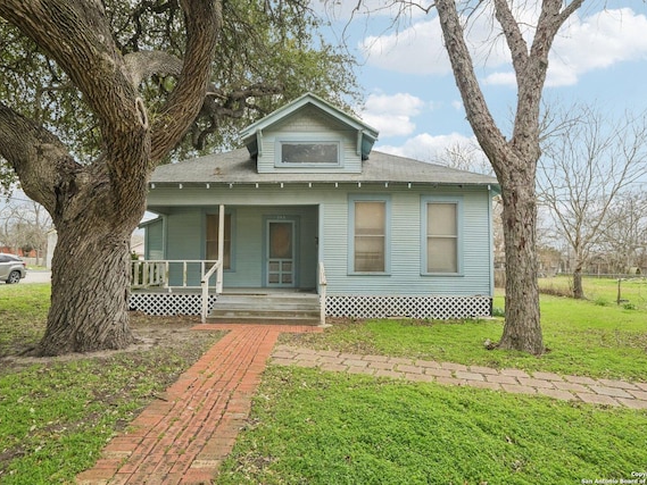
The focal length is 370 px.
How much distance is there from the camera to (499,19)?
653cm

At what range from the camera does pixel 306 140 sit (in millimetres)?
10046

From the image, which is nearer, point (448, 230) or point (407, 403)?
point (407, 403)

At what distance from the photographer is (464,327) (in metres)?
8.32

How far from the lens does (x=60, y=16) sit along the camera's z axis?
10.9 ft

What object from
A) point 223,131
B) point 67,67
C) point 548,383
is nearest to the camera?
point 67,67

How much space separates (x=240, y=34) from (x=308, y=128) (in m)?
3.07

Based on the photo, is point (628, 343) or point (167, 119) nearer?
point (167, 119)

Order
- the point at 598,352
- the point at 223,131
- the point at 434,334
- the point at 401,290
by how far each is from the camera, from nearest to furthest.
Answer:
1. the point at 598,352
2. the point at 434,334
3. the point at 401,290
4. the point at 223,131

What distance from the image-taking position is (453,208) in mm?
9655

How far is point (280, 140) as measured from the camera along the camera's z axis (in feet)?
32.7

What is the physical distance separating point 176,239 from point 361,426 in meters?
9.17

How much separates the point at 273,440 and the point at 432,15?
825 centimetres

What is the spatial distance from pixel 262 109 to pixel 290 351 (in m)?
10.1

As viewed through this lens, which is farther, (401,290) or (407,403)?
(401,290)

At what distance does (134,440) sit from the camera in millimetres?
2993

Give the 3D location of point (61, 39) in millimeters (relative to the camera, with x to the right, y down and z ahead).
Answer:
(-2451, -1906, 3371)

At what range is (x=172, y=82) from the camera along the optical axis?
12439mm

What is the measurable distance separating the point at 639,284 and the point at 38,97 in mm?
25398

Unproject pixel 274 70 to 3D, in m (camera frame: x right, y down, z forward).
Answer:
(-1.68, -5.86, 12.46)

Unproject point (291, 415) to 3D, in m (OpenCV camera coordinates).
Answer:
(-0.30, 1.63, 3.44)

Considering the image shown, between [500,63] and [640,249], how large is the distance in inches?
728

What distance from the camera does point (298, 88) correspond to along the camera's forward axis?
13.1m
